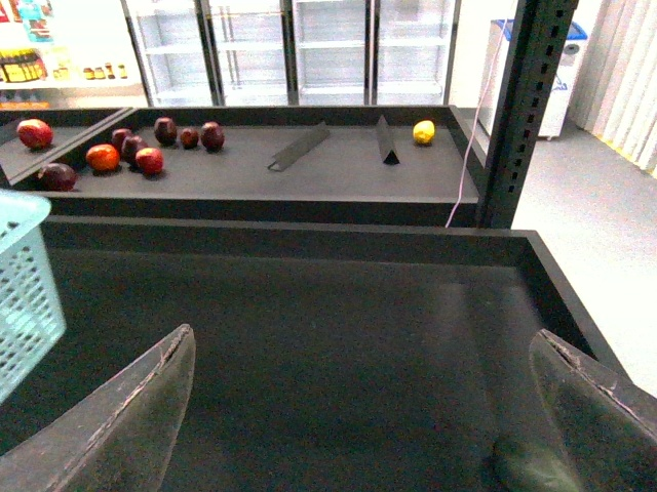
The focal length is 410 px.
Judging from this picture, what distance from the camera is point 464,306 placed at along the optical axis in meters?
0.682

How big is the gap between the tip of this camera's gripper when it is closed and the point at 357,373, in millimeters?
493

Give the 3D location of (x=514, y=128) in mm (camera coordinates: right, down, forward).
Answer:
(301, -199, 657)

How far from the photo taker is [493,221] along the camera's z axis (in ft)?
2.499

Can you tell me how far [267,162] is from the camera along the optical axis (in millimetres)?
1211

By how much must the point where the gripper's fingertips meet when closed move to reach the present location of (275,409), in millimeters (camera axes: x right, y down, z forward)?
(-76, 181, 422)

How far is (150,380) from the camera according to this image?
3.04 inches

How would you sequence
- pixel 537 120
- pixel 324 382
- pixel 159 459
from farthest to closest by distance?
pixel 537 120 → pixel 324 382 → pixel 159 459

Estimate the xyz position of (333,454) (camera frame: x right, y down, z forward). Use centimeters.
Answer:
(0.5, 23.6, 47.1)

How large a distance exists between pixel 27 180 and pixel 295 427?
3.390 feet

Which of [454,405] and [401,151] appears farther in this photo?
[401,151]

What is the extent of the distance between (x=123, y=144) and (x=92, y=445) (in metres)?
1.358

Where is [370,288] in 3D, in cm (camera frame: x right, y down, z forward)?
(7.3, 6.6, 72.5)

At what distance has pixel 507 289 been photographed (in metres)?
0.718

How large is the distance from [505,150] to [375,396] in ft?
1.511

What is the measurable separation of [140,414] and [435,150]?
1.288 metres

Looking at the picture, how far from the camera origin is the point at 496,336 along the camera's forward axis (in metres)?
0.626

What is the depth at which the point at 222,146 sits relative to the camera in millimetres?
1315

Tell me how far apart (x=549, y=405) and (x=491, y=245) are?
0.704 meters

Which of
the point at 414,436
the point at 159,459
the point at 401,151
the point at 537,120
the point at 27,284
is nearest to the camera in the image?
the point at 159,459

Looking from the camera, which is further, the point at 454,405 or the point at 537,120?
the point at 537,120

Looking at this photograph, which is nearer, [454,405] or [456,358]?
[454,405]

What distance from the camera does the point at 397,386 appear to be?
549 mm

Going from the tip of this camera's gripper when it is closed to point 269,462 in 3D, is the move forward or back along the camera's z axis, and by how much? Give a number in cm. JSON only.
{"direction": "forward", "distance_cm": 36.3}

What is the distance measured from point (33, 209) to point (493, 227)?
706 mm

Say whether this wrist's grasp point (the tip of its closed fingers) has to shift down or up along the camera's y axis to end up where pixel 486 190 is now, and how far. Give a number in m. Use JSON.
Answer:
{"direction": "up", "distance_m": 0.135}

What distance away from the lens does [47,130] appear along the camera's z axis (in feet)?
4.621
